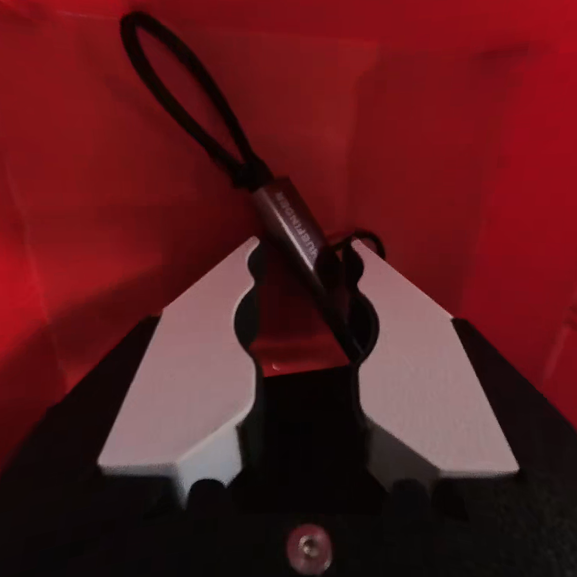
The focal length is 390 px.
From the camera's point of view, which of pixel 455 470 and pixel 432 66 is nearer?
pixel 455 470

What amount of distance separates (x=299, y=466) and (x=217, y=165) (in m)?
0.15

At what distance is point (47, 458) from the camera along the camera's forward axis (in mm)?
66

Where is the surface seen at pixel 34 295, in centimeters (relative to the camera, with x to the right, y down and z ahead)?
(-9.0, 0.2, 14.3)

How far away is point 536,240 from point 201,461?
0.476ft

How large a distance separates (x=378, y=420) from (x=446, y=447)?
0.01 m

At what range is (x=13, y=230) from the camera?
0.13 meters

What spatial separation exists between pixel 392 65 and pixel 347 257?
0.236 feet

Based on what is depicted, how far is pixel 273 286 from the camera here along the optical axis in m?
0.17

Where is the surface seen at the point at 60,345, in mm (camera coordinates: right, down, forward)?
(-89, 22, 158)

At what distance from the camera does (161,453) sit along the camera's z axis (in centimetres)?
6.6

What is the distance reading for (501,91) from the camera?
0.14 meters

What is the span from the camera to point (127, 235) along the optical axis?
0.14 m

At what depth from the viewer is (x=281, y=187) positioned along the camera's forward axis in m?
0.13

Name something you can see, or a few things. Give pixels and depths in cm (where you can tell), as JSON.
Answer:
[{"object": "thin black cable", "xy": [366, 241]}, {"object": "red bin", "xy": [43, 166], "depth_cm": 12.9}, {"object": "slim dark grey hub", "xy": [291, 226], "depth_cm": 13.1}]

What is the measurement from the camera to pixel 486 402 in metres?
0.07
